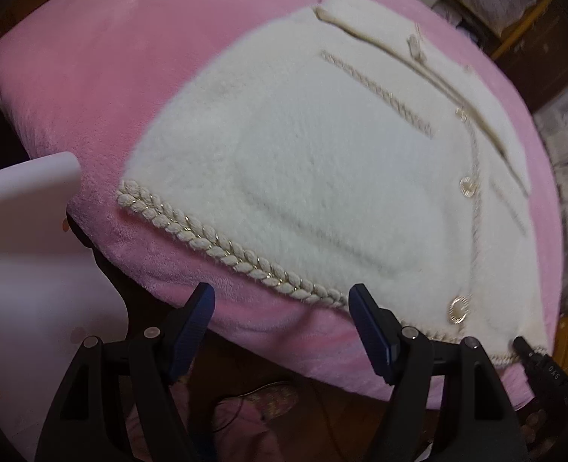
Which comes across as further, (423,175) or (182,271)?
(423,175)

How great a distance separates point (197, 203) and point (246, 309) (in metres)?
0.079

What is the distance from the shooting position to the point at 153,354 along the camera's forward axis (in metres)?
0.061

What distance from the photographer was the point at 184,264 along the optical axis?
0.145 metres

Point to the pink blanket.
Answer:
(82, 77)

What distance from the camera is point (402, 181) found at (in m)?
0.191

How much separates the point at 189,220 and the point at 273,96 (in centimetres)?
13.3

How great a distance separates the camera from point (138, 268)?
5.69 inches

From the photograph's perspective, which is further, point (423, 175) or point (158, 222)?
point (423, 175)

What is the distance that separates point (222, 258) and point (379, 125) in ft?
0.628

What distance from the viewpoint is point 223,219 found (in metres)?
0.152

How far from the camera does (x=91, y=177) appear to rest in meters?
0.133

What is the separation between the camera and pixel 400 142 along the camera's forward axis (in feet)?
0.667

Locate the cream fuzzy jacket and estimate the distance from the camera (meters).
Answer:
(308, 164), 0.174 meters

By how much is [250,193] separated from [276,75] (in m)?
0.132

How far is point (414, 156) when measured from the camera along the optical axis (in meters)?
0.204

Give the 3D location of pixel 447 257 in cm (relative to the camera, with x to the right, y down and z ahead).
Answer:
(15.8, 2.5, 18.4)

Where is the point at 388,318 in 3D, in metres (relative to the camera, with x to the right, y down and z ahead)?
(0.043, 0.036, 0.085)
